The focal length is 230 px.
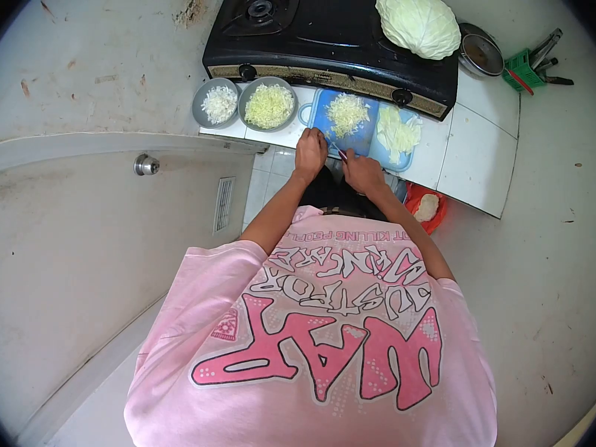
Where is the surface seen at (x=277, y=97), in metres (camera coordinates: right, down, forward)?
(-0.056, -0.346, 0.561)

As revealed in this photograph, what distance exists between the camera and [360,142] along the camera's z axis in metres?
0.592

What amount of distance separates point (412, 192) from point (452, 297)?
34.14 inches

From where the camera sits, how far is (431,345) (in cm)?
20.5

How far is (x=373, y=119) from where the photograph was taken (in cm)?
56.6

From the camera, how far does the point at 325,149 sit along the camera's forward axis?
21.92 inches

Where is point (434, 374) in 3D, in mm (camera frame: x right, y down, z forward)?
(147, 160, 173)

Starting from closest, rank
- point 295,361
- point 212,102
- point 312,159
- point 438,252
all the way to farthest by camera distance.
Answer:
1. point 295,361
2. point 438,252
3. point 312,159
4. point 212,102

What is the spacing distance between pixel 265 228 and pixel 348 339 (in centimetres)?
25.4

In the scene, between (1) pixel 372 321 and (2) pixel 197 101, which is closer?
(1) pixel 372 321

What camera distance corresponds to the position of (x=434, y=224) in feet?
3.305

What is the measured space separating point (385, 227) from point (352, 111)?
34.5cm

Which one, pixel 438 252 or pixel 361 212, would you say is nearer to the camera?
pixel 438 252

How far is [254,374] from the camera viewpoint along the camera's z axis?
16.4 cm

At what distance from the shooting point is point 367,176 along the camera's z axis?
0.505 meters

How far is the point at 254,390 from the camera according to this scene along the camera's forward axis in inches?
5.89

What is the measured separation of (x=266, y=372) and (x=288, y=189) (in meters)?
0.382

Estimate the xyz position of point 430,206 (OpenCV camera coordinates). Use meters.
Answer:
(0.684, -0.094, 1.038)

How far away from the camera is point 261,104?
22.32 inches

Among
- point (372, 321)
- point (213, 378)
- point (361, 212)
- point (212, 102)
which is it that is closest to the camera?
point (213, 378)

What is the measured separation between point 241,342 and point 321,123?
573 millimetres

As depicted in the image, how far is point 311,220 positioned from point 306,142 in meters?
0.211

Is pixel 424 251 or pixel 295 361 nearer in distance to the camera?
pixel 295 361
